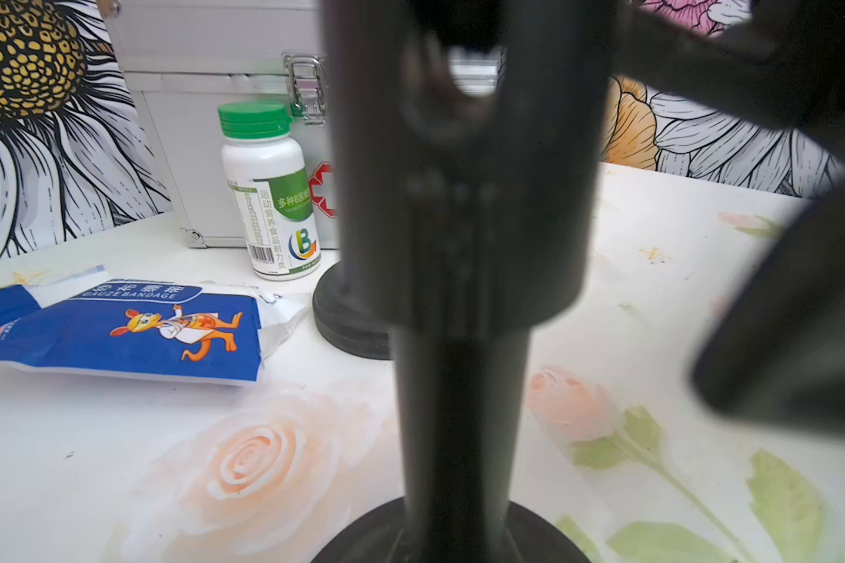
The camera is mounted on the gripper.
(1) will need to grip the bottle @ (264, 161), how wide is it
Round it. Answer in a sentence.
Solution: The width across the bottle @ (264, 161) works out to 5 cm.
(2) Where along the depth axis is the bottle @ (264, 161), counting from the camera? Round it. Answer in a sentence.
Solution: The estimated depth of the bottle @ (264, 161) from the camera is 25 cm.
(3) What's the as-the-crow-flies distance from the green cap @ (248, 120) to the packet @ (91, 322)? Round it. Answer in a sentence.
Solution: The vector from the green cap @ (248, 120) to the packet @ (91, 322) has a length of 14 cm.
